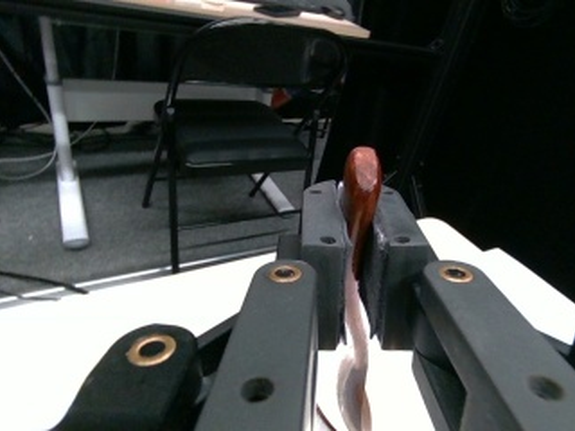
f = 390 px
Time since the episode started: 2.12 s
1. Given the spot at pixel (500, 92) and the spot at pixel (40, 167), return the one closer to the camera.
The spot at pixel (500, 92).
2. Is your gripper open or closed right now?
Closed on an object
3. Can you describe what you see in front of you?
My gripper is over a white surface, with a utensil that has a reddish-brown handle tip between its dark grey fingers. Beyond it, a black folding chair stands on a grey carpet by a desk with pale metal legs. The right side of the background is dark.
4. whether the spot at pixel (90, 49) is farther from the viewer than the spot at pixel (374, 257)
Yes.
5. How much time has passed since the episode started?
2.12 s
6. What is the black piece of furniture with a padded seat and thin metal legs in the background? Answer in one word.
Chair
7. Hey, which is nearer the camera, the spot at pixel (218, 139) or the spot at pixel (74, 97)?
The spot at pixel (218, 139).
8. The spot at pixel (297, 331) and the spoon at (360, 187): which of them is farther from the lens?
The spoon at (360, 187).
